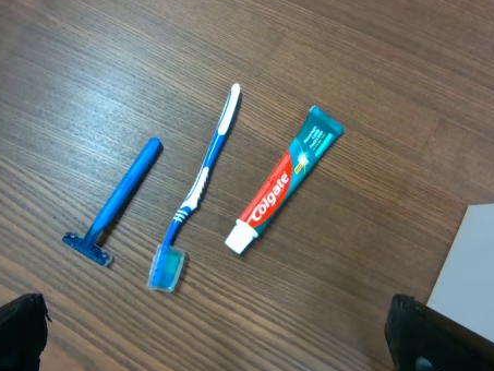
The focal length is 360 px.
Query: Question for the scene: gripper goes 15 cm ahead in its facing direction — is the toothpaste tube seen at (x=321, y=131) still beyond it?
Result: yes
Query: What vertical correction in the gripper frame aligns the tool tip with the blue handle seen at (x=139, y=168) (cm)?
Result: down by 4.4 cm
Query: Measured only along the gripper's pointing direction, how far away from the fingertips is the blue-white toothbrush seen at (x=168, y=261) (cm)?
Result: 15.8 cm
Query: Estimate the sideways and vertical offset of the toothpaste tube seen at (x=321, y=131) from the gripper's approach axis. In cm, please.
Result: right by 8.9 cm and down by 2.0 cm
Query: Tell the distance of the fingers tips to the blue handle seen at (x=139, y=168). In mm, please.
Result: 214 mm
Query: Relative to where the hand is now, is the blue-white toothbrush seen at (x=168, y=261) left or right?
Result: left
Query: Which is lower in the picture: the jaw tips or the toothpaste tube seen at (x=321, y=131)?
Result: the jaw tips
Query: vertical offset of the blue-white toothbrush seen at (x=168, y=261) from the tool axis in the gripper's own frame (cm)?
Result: down by 10.7 cm
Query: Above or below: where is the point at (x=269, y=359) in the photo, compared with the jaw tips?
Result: below
